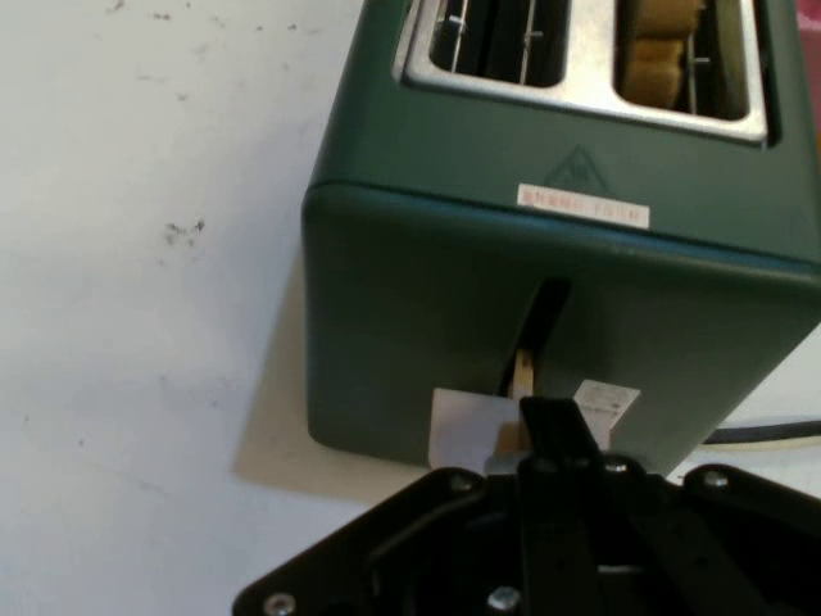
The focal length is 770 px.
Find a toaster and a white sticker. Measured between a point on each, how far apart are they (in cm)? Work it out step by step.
Toaster: pixel (497, 191), depth ≈ 18.0 cm
White sticker: pixel (552, 199), depth ≈ 18.0 cm
Difference across the image ≈ 1.3 cm
Depth difference = 18.0 − 18.0 = 0.0 cm
Total distance = √(difference across the image² + depth difference²) = √(1.3² + 0.0²) = 1.3 cm
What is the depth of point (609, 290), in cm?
18.5
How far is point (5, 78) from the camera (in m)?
0.409
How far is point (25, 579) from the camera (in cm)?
28.7
